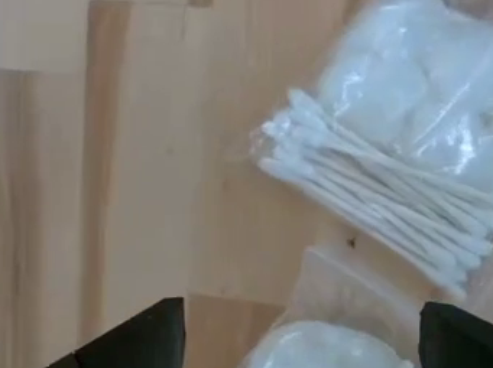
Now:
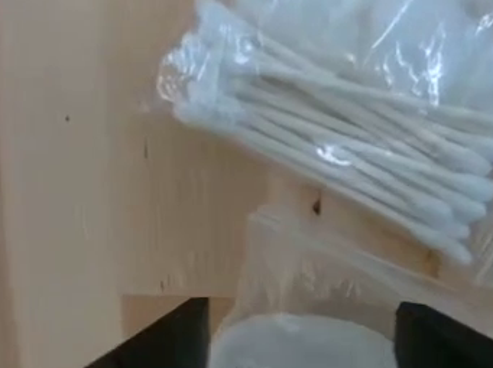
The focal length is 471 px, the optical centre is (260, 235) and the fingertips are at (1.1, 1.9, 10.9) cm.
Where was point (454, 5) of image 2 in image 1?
[476, 118]
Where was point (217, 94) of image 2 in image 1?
[295, 157]
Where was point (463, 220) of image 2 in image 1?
[463, 267]
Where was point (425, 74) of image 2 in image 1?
[449, 162]
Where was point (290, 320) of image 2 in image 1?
[325, 327]
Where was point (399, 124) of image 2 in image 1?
[425, 194]
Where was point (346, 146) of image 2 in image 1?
[383, 204]
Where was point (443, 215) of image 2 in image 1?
[448, 262]
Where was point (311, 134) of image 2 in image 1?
[358, 193]
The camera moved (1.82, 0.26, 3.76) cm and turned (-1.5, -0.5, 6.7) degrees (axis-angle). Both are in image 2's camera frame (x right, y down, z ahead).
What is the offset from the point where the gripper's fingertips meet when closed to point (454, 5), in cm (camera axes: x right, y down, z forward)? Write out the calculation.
In image 1: (476, 118)
Lens distortion: small
Without the rotation = (476, 118) rotated by (1.5, 0.5, -6.7) degrees = (467, 79)
Parallax in y = 79 - 5 = 74 px
Pixels from centre = 79 - 235 = -156 px
Depth = (focal length * move down - pixels from centre * move ahead) / parallax = (471 * 0.26 - (-156) * 3.76) / 74 = (122.46 - (-586.56)) / 74 = 709.02 / 74 = 9.6 cm
Right of the camera = (x - centre x) * depth / focal length = (454 - 260) * 9.6 / 471 = 4.0 cm
Down from the camera = (y - centre y) * depth / focal length = (5 - 235) * 9.6 / 471 = -4.7 cm
From the fingertips = (right, down, depth) - fingertips = (4.0, -4.7, 9.6) - (1.1, 1.9, 10.9) = (2.9, -6.6, -1.3) cm
Between the fingers? no
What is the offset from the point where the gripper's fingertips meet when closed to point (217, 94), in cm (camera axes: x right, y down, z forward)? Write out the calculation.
In image 1: (295, 157)
Lens distortion: small
Without the rotation = (295, 157) rotated by (1.5, 0.5, -6.7) degrees = (289, 140)
Parallax in x = 289 - 217 = 72 px
Pixels from centre = 289 - 260 = 29 px
Depth = (focal length * move right - pixels from centre * move ahead) / parallax = (471 * 1.82 - 29 * 3.76) / 72 = (857.22 - 109.04) / 72 = 748.18 / 72 = 10.4 cm
Right of the camera = (x - centre x) * depth / focal length = (217 - 260) * 10.4 / 471 = -0.9 cm
Down from the camera = (y - centre y) * depth / focal length = (94 - 235) * 10.4 / 471 = -3.1 cm
From the fingertips = (right, down, depth) - fingertips = (-0.9, -3.1, 10.4) - (1.1, 1.9, 10.9) = (-2.0, -5.0, -0.5) cm
Between the fingers? no
